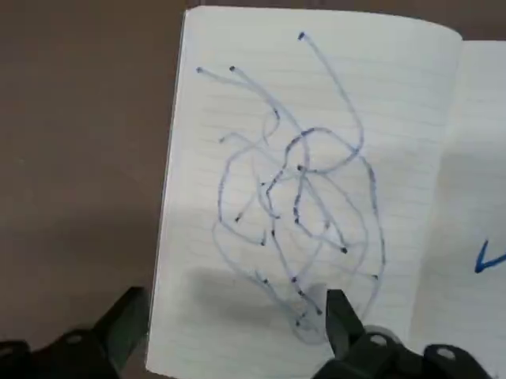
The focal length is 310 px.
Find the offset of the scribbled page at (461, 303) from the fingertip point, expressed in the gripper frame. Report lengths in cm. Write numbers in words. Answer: right: eleven centimetres, down: one centimetre and forward: zero centimetres
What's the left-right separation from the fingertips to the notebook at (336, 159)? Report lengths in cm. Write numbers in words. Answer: right: five centimetres
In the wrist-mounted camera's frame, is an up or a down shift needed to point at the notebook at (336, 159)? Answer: up
